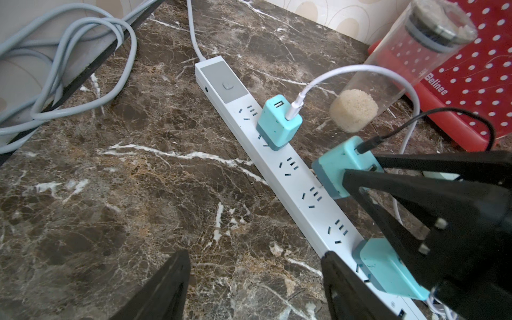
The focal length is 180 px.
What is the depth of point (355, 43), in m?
0.42
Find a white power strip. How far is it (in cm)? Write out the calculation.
Position in the image: (329, 231)
Edge pixels: (198, 62), (366, 279)
Size in pixels = √((366 - 198)² + (279 - 62)²) = 274 px
Actual size ≈ 31.2 cm
Distance = focal length × actual size / size in pixels = 180 × 31.2 / 274 = 20.5 cm
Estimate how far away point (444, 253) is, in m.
0.10
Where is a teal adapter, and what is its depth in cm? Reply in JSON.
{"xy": [342, 158], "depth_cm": 14.9}
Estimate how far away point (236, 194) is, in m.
0.22
